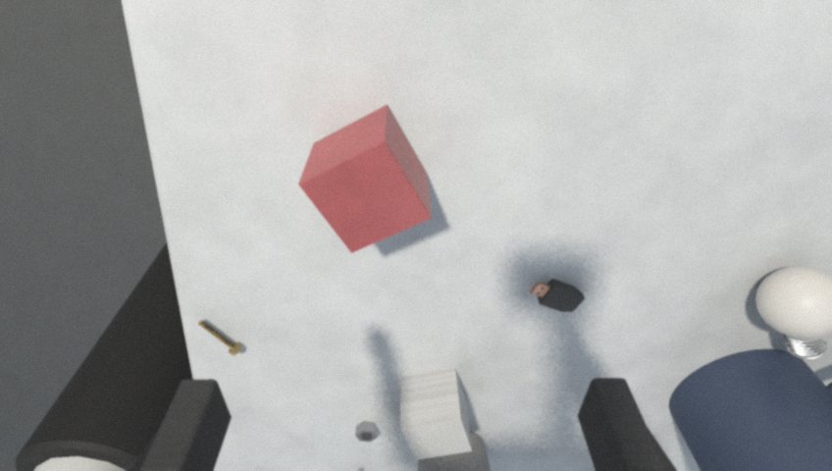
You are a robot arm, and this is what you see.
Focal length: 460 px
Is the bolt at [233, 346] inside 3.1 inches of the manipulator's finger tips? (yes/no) No.
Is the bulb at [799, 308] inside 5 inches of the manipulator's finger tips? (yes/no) No.
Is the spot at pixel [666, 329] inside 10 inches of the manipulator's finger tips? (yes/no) Yes.
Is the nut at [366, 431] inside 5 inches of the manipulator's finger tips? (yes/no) No.
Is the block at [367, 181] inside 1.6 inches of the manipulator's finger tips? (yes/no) No.
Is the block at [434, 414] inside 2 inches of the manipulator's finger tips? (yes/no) No.
